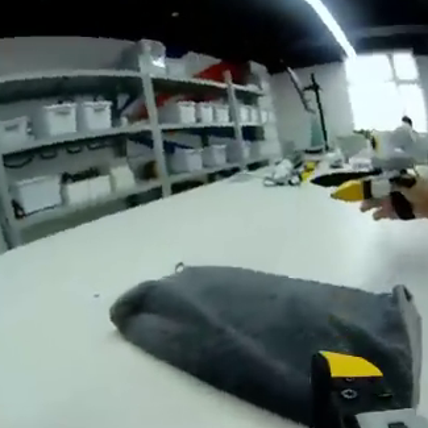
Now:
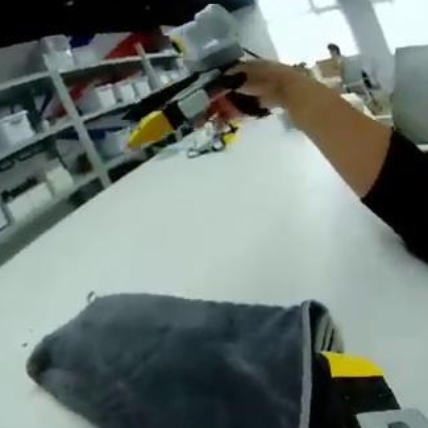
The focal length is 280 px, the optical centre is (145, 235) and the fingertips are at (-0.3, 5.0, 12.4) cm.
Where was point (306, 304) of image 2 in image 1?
[400, 289]
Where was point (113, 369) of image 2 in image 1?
[224, 321]
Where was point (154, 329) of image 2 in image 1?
[262, 295]
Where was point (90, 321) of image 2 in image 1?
[190, 280]
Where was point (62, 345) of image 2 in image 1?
[165, 292]
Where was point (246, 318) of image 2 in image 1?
[348, 297]
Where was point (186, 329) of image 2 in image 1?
[295, 299]
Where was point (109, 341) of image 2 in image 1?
[216, 298]
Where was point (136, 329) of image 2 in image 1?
[243, 293]
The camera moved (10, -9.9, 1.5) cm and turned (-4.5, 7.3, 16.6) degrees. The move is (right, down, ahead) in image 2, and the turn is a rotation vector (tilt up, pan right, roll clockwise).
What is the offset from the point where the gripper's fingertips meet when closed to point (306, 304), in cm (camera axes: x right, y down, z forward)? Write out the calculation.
Same point in image 1: (400, 289)
Lens distortion: too large to triangulate
Depth by eye ≈ 21.7 cm
Right of the camera ≈ 14.6 cm
Down from the camera ≈ 6.3 cm
Offset = (right, down, depth) - fingertips = (14.6, 6.3, 21.7) - (-0.3, 5.0, 12.4) = (14.9, 1.3, 9.3) cm
Between the fingers? no
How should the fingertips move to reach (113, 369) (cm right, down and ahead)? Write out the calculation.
Same point in image 1: (224, 321)
Lens distortion: too large to triangulate
Depth by eye ≈ 27.8 cm
Right of the camera ≈ -3.4 cm
Down from the camera ≈ 14.6 cm
Offset = (right, down, depth) - fingertips = (-3.4, 14.6, 27.8) - (-0.3, 5.0, 12.4) = (-3.1, 9.6, 15.4) cm
Between the fingers? no
